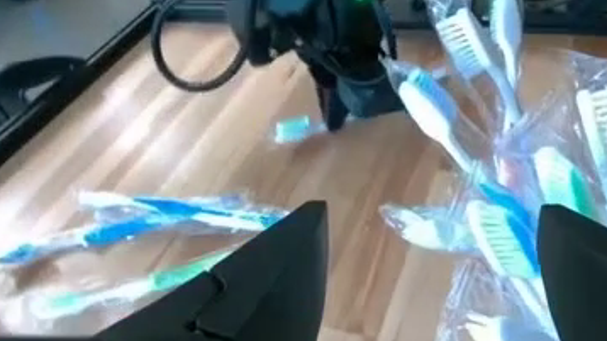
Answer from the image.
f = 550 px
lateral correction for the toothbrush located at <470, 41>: right
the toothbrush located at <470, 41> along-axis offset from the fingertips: 15.4 cm
